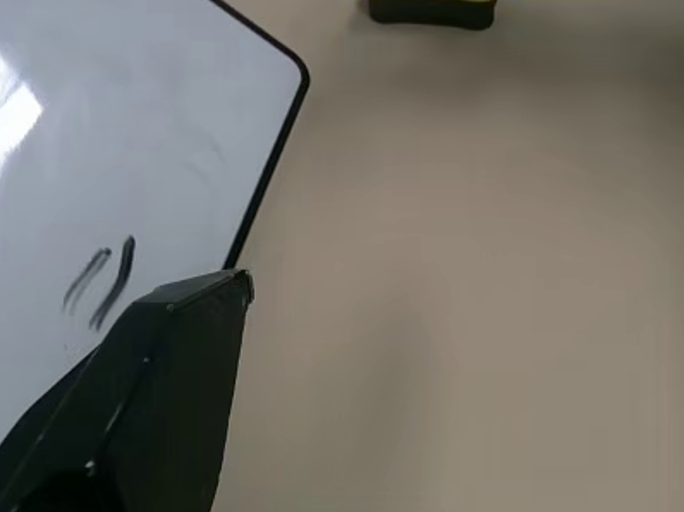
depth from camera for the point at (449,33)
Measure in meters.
The point at (449,33) is at a depth of 0.356 meters.
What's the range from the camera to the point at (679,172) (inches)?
Looking through the camera, the point at (679,172) is about 11.7 inches away.
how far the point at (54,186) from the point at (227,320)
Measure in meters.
Straight-line distance, the point at (54,186) to the point at (227,320): 0.138 meters.
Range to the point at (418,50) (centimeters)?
The distance from the camera to the point at (418,50) is 35.1 centimeters.
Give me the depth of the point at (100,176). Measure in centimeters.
Relative to the camera, the point at (100,176) sits at a depth of 21.9 centimeters.
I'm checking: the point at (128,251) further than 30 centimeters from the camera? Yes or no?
no
